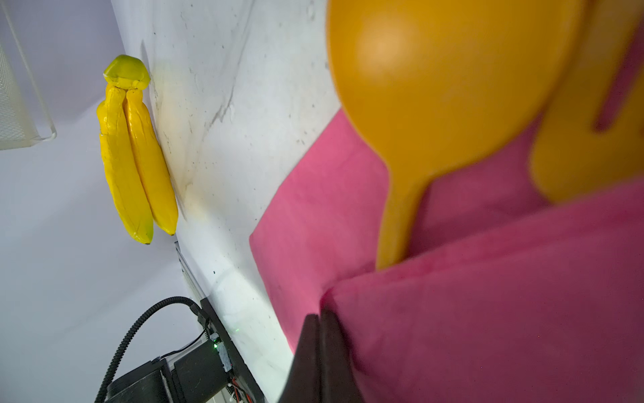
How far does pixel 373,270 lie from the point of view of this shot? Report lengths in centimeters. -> ~7.4 cm
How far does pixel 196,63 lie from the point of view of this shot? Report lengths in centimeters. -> ~14.9 cm
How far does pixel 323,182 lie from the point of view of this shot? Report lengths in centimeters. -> ~8.2 cm
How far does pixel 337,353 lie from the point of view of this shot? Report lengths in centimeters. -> ~7.0 cm
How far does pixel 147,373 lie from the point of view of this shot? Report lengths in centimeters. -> ~25.8 cm
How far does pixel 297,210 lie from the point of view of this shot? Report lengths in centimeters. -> ~10.0 cm
